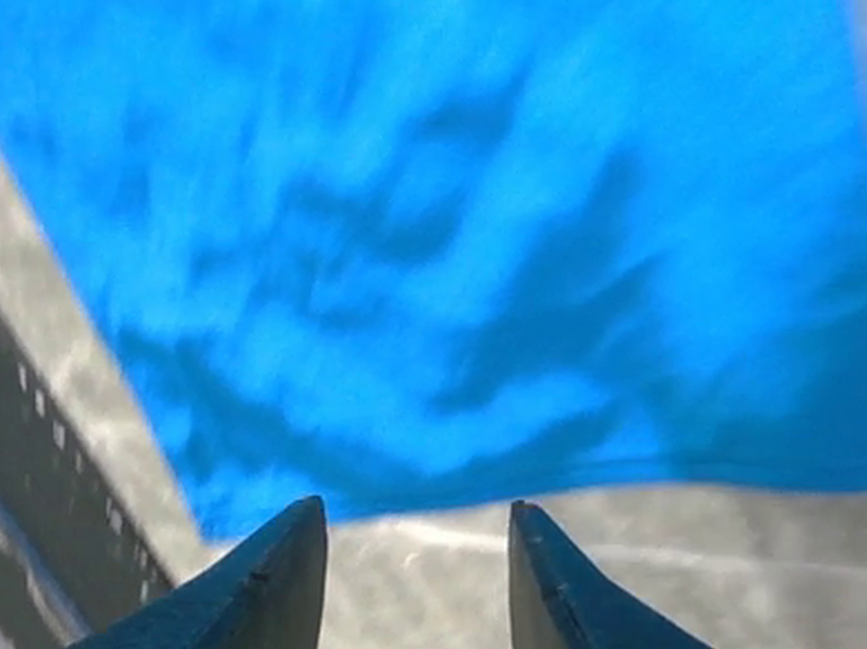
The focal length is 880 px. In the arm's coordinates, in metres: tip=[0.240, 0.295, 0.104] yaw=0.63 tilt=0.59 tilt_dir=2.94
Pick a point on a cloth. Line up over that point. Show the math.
Cloth: pixel (443, 196)
Where the gripper would land: (571, 348)
Offset right in the picture ≈ -0.036 m
Offset up in the picture ≈ 0.036 m
Picture right, in the arm's axes = (cos(yaw), sin(yaw)) = (cos(0.63), sin(0.63)) = (0.808, 0.589)
Picture up, in the arm's axes = (-sin(yaw), cos(yaw)) = (-0.589, 0.808)
Move = offset right × picture right + offset up × picture up = -0.036 × (0.808, 0.589) + 0.036 × (-0.589, 0.808) = (-0.050, 0.008) m
Goal = tip + move = (0.240, 0.295) + (-0.050, 0.008) = (0.190, 0.303) m
Distance to move = √((-0.050)² + 0.008²) = 0.051 m
Lined up to begin with (within 0.02 m)? 0.051 ≥ 0.02, so no
